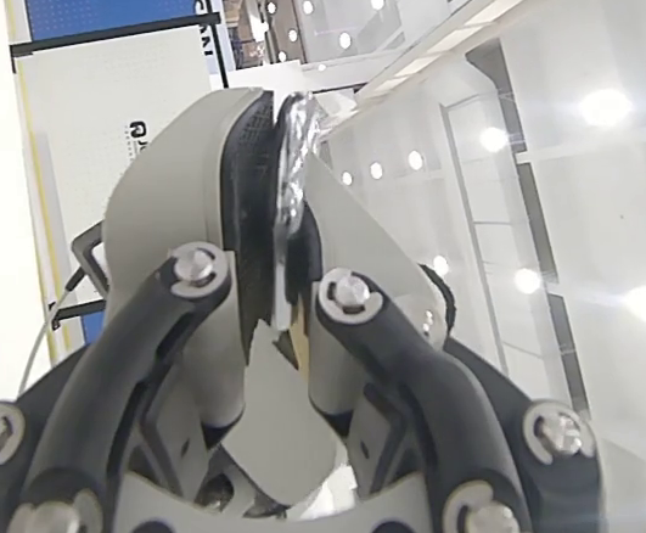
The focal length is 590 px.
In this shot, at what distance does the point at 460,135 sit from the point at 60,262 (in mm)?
6449

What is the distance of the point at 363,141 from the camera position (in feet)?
31.43

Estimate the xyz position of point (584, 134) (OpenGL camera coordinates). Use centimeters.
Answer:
(324.1, 161.2, -716.4)

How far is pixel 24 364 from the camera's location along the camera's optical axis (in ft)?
1.96

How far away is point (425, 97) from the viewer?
27.895 ft

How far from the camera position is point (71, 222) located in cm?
318.0

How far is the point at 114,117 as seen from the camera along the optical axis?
3138 mm

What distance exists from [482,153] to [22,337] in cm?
817.8

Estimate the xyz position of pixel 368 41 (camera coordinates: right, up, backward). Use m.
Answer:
(0.699, 3.335, -8.356)

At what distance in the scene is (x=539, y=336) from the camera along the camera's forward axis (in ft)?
27.90

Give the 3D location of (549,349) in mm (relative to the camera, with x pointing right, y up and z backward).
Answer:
(3093, -1114, -8470)

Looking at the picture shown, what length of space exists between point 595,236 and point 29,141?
22.143 ft

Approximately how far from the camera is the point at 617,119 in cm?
679.2

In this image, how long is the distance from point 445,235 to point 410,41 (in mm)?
2954

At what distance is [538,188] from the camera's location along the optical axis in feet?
26.03

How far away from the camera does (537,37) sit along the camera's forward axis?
7.14 m
